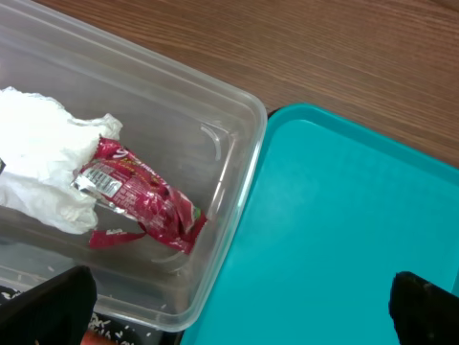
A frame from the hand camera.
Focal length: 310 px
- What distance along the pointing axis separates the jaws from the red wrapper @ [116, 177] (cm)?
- Around 15.2cm to go.
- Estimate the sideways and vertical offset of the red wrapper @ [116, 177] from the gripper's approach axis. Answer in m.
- Shift 0.103m left and 0.041m down.
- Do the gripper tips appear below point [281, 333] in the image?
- No.
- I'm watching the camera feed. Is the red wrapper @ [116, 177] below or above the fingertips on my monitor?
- In the photo, the red wrapper @ [116, 177] is above the fingertips.
